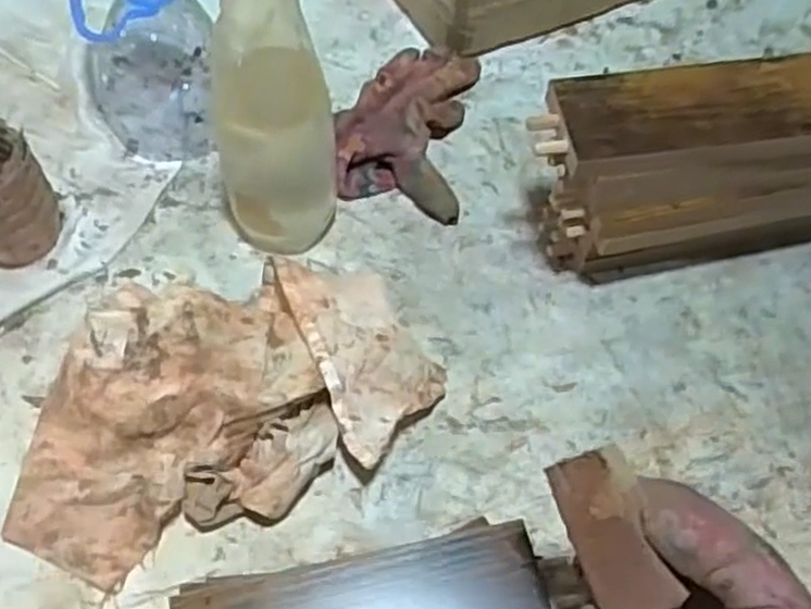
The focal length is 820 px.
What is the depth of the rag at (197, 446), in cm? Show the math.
Edges: (6, 542), (434, 360)
Real size ≈ 27.7 cm
Size in the image = √((434 - 6)² + (542 - 360)²) = 465 px
Depth = focal length · real size / size in the image = 820 · 27.7 / 465 = 48.8 cm
